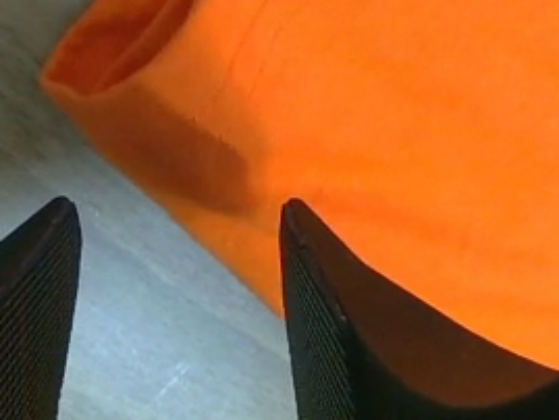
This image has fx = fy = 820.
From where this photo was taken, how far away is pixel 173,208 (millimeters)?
I'd estimate 172 millimeters.
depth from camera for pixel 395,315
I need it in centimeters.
Estimated at 9.5 centimeters.
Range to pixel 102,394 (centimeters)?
The camera is 18.6 centimeters from pixel 102,394.
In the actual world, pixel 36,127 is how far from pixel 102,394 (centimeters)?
roughly 6.5 centimeters
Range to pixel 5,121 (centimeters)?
About 15.4 centimeters from the camera.
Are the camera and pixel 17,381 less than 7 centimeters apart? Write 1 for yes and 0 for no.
0
